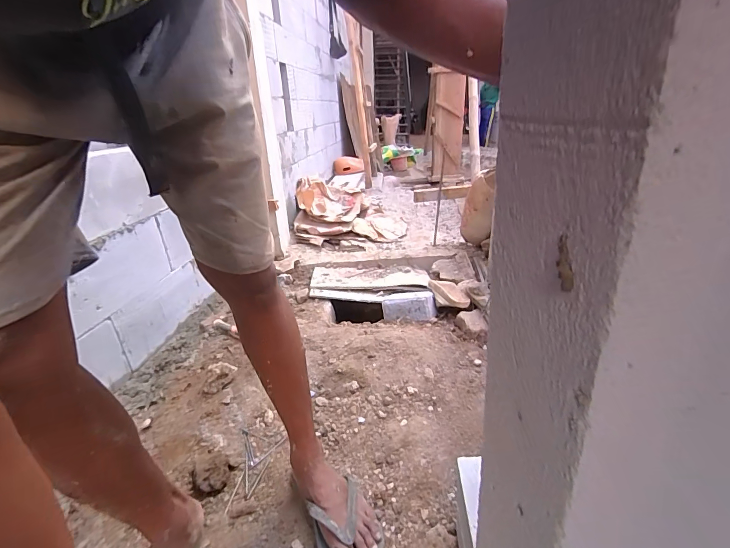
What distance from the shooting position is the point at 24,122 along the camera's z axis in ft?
1.197

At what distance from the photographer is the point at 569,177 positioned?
0.132m

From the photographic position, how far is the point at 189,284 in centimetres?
130.5

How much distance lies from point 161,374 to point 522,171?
1197 mm

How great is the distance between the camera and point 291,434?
673 mm

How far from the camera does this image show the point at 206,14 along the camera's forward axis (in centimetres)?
43.5

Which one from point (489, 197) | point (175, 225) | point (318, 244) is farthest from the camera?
point (318, 244)

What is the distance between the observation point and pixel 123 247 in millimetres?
1030

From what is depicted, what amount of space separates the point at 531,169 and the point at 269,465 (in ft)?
2.723

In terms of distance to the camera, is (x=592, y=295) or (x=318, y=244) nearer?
(x=592, y=295)

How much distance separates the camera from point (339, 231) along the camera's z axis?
6.994 ft

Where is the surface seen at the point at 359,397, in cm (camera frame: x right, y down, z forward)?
(-1.6, 32.6, 96.1)

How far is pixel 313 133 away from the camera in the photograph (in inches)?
103.03

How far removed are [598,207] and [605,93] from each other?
0.110 ft

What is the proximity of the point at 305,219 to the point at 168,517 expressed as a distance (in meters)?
1.746

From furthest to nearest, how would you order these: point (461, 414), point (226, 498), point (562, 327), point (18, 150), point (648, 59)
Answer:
point (461, 414) > point (226, 498) > point (18, 150) > point (562, 327) > point (648, 59)

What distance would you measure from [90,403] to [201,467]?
1.298 ft

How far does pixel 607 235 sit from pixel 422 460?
2.562ft

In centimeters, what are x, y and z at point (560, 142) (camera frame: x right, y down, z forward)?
(7.3, -4.9, 13.5)

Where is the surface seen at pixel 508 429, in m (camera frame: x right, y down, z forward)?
(0.088, 0.095, 0.223)

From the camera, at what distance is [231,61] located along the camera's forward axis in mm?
476

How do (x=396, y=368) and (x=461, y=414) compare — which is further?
(x=396, y=368)

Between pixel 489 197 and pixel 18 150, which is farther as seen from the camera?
pixel 489 197
